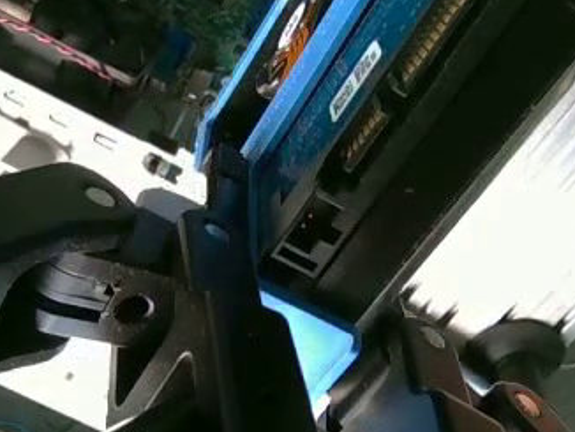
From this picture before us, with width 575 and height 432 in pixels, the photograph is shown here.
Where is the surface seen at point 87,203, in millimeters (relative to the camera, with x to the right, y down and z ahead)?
(-30, -2, 104)

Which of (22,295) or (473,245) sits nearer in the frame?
(22,295)

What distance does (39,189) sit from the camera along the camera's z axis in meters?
0.100

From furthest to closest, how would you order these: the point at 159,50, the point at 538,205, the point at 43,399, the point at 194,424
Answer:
the point at 43,399 > the point at 538,205 > the point at 159,50 > the point at 194,424

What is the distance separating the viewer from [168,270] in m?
0.112

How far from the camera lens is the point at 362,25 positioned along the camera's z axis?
13.0 cm

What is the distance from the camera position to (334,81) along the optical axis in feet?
0.440

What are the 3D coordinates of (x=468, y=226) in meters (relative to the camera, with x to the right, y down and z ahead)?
(0.133, 0.009, 0.528)

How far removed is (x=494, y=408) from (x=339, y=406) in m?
0.027

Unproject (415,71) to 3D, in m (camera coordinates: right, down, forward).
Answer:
(0.020, -0.023, 0.115)

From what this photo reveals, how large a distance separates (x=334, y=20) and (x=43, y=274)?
74 mm

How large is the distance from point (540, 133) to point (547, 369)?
7.80 inches

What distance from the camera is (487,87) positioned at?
0.370 feet

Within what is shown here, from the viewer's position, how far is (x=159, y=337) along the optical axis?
4.42 inches

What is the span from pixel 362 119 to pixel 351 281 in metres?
0.030

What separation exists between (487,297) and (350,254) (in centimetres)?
45.5

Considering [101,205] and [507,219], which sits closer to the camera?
[101,205]

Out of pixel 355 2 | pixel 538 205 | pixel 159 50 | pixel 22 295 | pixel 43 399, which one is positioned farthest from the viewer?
pixel 43 399

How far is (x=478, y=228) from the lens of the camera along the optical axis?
0.528m

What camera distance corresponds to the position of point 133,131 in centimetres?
32.5

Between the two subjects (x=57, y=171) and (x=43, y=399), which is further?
(x=43, y=399)

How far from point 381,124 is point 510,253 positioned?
0.447 meters

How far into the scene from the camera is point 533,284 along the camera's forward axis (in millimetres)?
548
